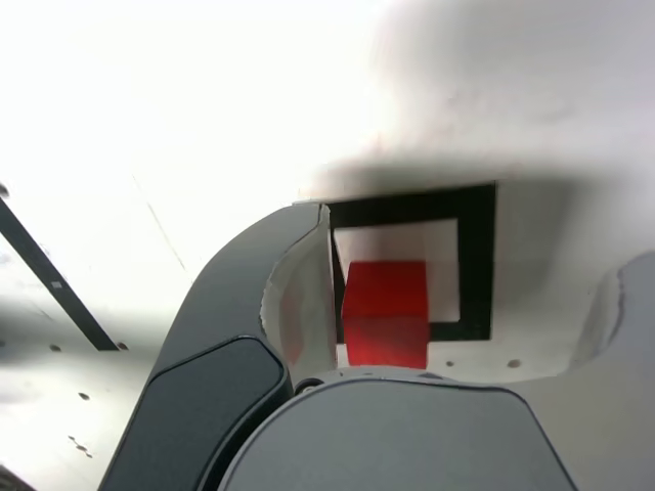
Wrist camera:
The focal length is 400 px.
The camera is 17 cm above the table.
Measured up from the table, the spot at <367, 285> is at 2 cm.
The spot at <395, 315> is 4 cm above the table.
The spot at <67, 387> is 0 cm above the table.
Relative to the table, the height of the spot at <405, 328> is 4 cm.
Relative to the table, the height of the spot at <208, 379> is 13 cm.
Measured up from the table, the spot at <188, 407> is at 14 cm.
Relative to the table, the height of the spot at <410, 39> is 0 cm.
